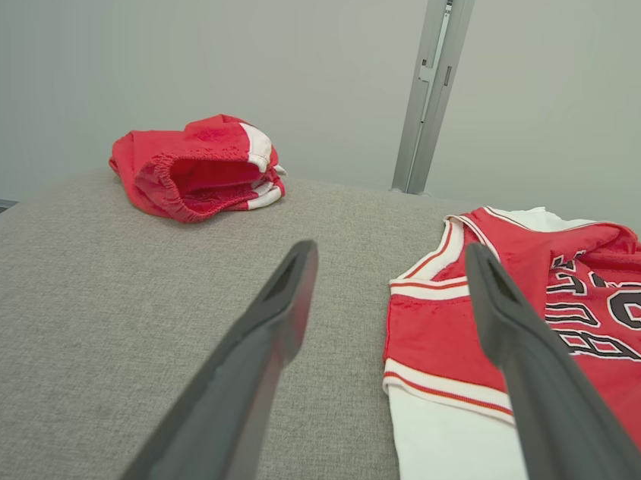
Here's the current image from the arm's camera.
Along the camera's viewing axis, point x=443, y=305 is 26.6 cm out.
The depth of point x=74, y=61 is 73.5 cm.
Point x=57, y=418 has a depth from the camera of 20.2 cm.
